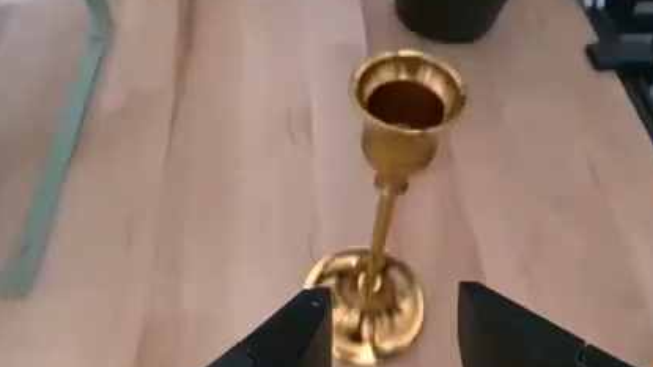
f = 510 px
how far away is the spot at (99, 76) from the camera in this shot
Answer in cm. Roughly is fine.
About 36 centimetres
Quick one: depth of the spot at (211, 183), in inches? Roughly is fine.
About 12 inches
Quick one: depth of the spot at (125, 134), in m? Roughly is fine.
About 0.33 metres
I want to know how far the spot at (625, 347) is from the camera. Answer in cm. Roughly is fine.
About 26 centimetres
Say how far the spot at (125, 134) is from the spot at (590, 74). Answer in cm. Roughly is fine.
About 34 centimetres
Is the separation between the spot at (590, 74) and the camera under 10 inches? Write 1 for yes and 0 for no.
0
